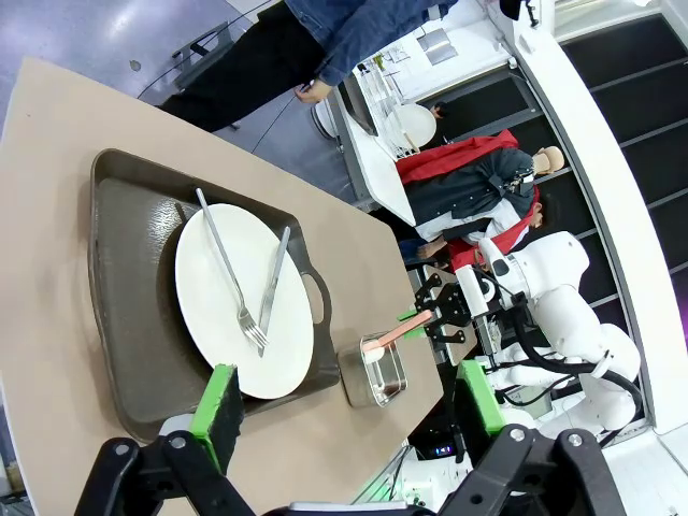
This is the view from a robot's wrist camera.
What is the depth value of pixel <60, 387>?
24.4 centimeters
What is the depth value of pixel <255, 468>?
40.1 centimeters
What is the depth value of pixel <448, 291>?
64.0 centimeters
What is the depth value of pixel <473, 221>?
203.2 centimeters
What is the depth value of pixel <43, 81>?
29.6 centimeters
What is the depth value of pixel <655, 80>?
340.4 centimeters
